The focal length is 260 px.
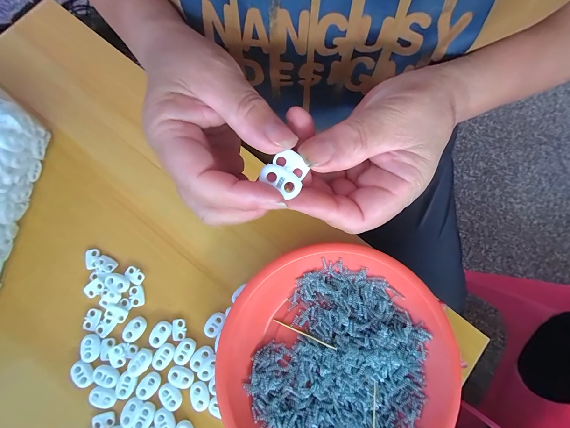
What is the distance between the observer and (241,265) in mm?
248

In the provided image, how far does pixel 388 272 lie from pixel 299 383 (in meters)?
0.122

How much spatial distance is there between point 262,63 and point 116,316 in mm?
250

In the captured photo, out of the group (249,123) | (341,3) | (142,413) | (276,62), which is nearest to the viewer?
(249,123)

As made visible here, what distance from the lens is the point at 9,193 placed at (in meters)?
0.225

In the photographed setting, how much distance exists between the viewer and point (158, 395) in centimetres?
22.3

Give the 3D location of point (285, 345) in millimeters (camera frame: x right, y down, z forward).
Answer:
(1, 118, 231)

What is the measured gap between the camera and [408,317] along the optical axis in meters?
0.231

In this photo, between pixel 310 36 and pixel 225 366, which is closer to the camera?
pixel 310 36

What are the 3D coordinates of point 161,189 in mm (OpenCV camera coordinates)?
(-126, -24, 264)

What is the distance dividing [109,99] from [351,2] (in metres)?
0.265

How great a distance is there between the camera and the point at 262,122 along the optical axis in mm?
125

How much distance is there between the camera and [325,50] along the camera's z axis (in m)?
0.185

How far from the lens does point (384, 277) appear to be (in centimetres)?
23.2

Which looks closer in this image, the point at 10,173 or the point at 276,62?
the point at 276,62

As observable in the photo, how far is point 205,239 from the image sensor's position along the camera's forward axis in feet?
0.834

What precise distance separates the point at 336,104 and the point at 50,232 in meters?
0.294

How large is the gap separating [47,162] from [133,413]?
24.7 cm

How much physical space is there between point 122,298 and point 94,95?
221mm

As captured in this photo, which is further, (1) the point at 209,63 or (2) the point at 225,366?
(2) the point at 225,366

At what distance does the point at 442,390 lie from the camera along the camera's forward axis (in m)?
0.211

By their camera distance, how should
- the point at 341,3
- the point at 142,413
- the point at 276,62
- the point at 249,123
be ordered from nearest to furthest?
1. the point at 249,123
2. the point at 341,3
3. the point at 276,62
4. the point at 142,413

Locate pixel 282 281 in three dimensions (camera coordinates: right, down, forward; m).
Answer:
(-0.002, 0.060, 0.231)
